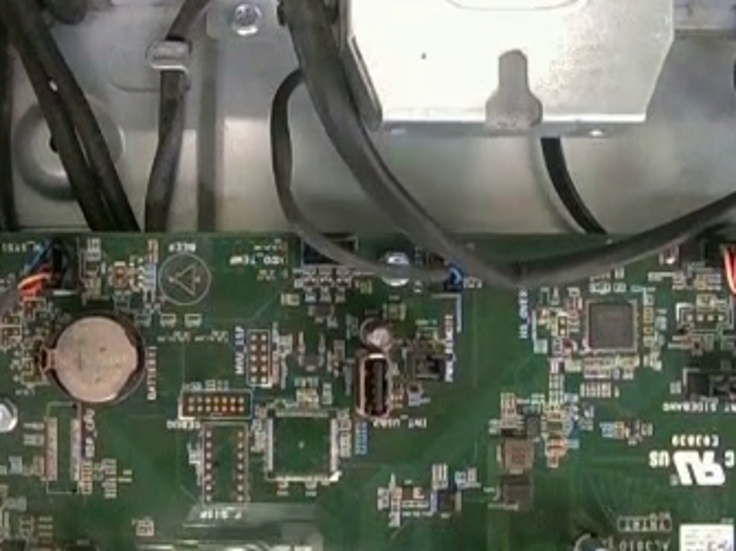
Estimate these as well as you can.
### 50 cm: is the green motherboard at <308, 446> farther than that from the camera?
No

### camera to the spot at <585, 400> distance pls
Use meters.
That's 0.214 m.

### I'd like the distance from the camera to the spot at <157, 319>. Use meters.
Around 0.206 m.

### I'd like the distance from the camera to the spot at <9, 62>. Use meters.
Somewhere near 0.220 m.

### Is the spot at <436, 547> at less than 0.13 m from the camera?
No

